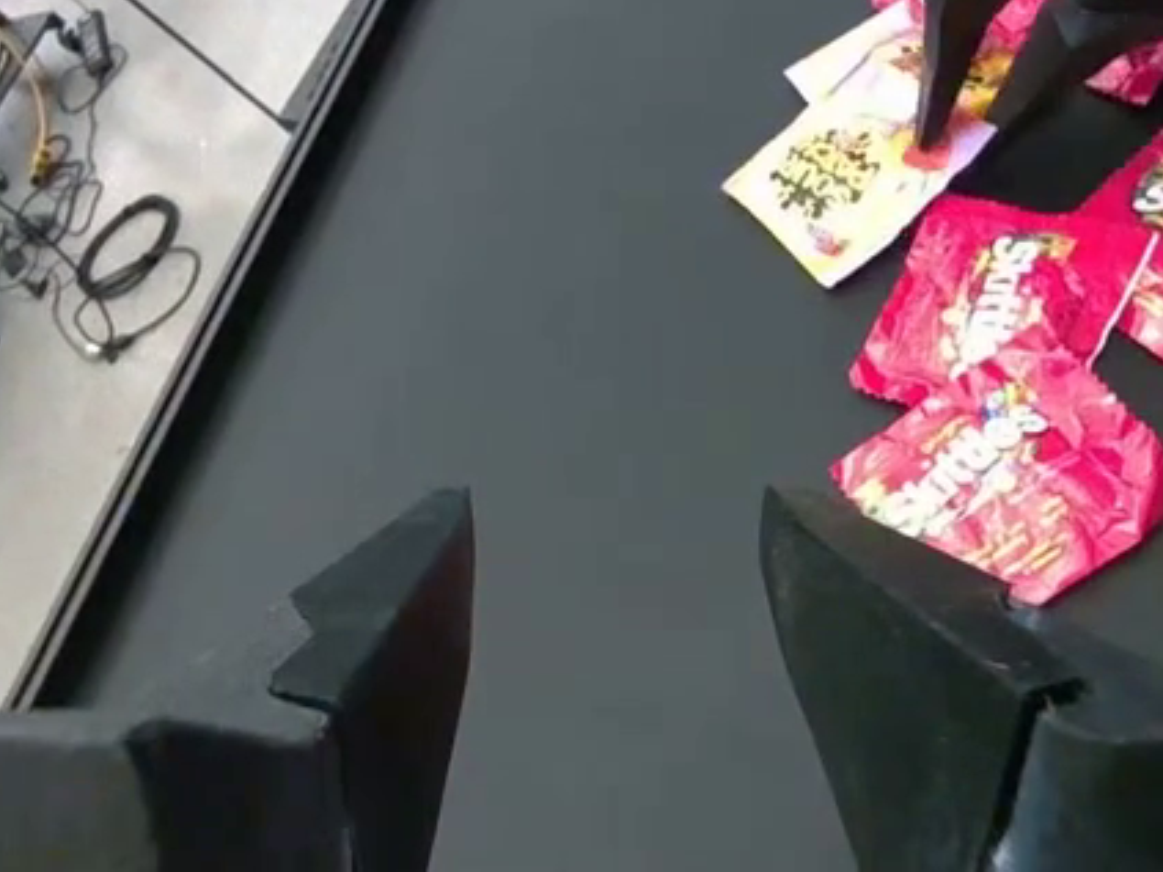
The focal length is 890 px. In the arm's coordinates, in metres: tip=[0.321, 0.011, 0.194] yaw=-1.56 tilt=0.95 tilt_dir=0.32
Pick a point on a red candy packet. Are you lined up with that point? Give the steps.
Red candy packet: at (1010, 268)
Spot straight below the gripper: (836, 764)
Gap right in the image ≈ 0.084 m
Gap up in the image ≈ 0.149 m
Image right, in the arm's axes = (cos(yaw), sin(yaw)) = (cos(-1.56), sin(-1.56)) = (0.011, -1.000)
Image up, in the arm's axes = (-sin(yaw), cos(yaw)) = (1.000, 0.011)
Move = gap right × image right + gap up × image up = 0.084 × (0.011, -1.000) + 0.149 × (1.000, 0.011) = (0.150, -0.082) m
New position = tip + move = (0.321, 0.011) + (0.150, -0.082) = (0.471, -0.071) m
Distance to move = √(0.150² + (-0.082)²) = 0.171 m
Lined up (within 0.02 m)? 0.171 ≥ 0.02, so no
